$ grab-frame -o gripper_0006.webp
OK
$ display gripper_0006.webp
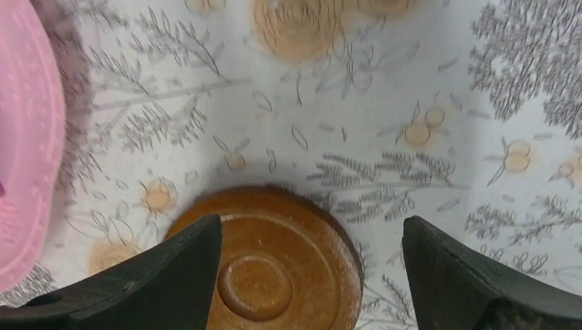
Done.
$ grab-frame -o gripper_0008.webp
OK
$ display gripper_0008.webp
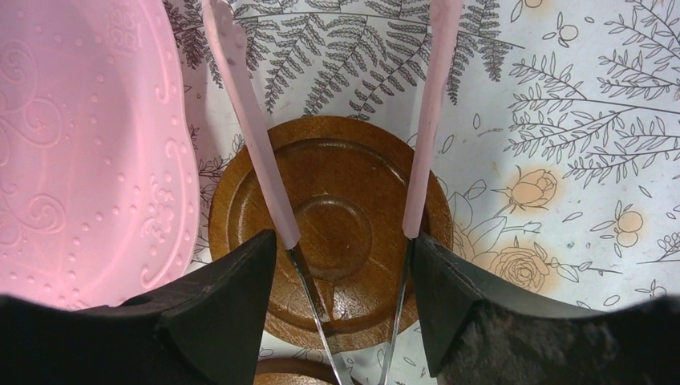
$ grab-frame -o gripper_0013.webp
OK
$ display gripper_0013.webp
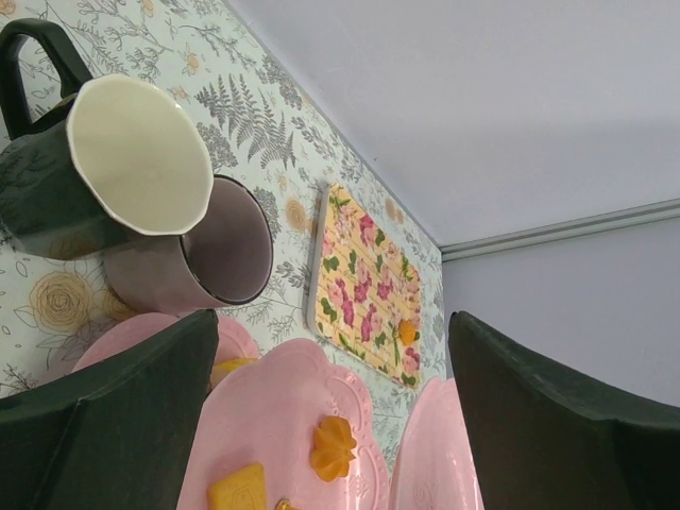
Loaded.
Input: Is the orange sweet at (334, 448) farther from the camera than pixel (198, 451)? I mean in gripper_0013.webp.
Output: Yep.
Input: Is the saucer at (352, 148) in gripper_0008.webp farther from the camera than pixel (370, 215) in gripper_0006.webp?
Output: Nope.
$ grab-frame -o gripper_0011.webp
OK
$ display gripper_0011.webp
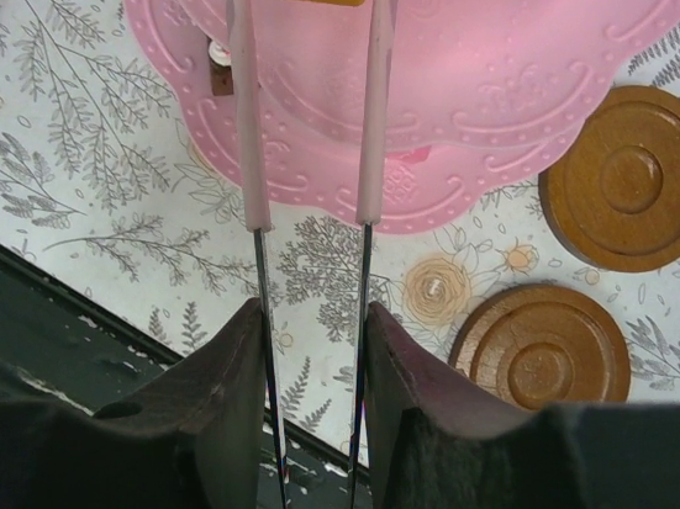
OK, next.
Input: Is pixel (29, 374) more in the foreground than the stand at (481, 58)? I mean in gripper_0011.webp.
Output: Nope.
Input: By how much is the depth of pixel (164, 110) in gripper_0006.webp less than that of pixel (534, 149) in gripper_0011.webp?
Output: 8.7 cm.
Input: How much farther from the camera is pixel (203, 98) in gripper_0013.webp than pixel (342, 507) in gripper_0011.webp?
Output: 12.8 cm.
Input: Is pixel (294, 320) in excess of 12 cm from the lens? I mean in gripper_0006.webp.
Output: Yep.
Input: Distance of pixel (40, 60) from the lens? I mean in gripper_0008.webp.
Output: ~15.8 cm.
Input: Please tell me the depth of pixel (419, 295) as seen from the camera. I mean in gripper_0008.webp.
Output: ~12.7 cm.
